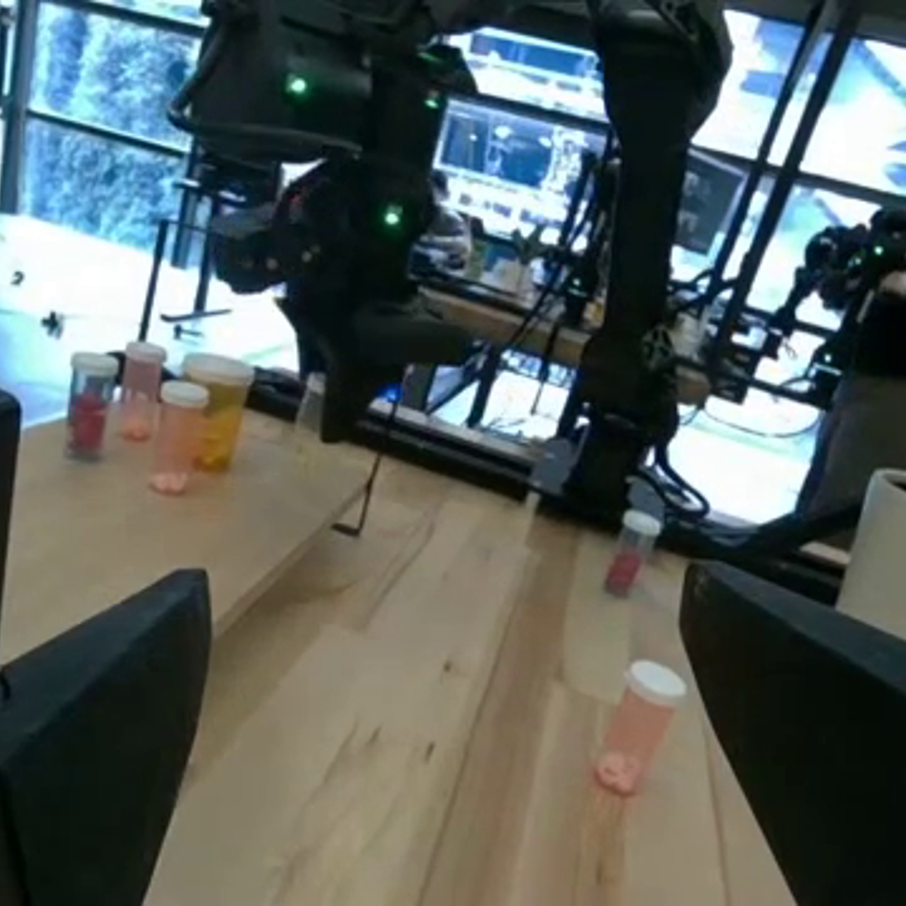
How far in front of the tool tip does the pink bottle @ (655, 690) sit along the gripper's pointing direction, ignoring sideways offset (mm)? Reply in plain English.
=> The axial distance from the jaws to the pink bottle @ (655, 690) is 226 millimeters.
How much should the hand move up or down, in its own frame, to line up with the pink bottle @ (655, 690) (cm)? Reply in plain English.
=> The gripper's vertical error to the pink bottle @ (655, 690), expressed in its own frame, is 17.6 centimeters down.
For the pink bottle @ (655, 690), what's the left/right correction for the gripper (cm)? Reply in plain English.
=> The horizontal offset in the image from the tool tip to the pink bottle @ (655, 690) is 12.3 centimeters to the right.
